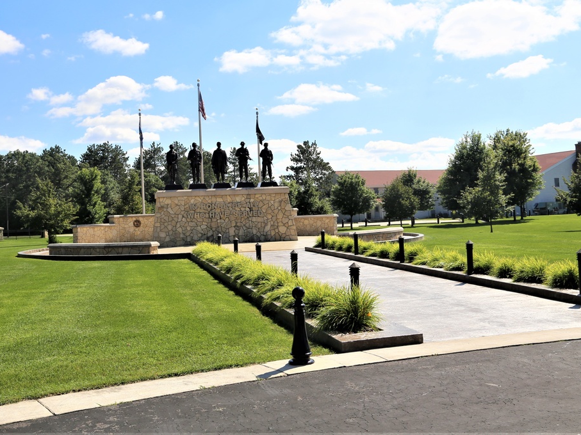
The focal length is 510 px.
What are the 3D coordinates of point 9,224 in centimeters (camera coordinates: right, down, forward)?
(-4243, 112, 7838)

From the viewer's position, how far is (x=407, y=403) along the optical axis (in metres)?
4.70

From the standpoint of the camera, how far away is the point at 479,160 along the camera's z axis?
64939mm

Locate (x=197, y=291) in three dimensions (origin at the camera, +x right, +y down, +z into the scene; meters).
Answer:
(-2.22, 1.77, 12.35)

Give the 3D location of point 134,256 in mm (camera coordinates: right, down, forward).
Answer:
(-6520, 1645, 21557)

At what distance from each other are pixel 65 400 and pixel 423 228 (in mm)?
43759

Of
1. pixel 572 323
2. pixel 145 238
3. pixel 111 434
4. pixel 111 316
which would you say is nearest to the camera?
pixel 111 434

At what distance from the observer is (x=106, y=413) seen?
4789 mm

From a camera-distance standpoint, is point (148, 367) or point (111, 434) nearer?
point (111, 434)

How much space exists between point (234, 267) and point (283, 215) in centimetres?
1608

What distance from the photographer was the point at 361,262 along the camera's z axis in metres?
18.2

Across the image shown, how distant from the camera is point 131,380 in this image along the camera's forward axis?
5.78 metres

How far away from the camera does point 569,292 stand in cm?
965

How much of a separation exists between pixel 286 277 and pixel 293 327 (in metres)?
2.42

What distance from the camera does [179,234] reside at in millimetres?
28631

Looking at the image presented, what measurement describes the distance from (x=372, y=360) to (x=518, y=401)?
184 cm

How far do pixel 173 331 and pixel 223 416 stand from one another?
3.63m

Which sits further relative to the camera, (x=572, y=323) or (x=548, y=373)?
(x=572, y=323)

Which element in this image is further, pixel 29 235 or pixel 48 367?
pixel 29 235

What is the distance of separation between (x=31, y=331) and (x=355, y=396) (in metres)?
5.76

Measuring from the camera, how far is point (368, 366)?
595 centimetres

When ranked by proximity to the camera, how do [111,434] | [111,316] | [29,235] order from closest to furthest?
[111,434]
[111,316]
[29,235]

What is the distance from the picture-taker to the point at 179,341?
291 inches
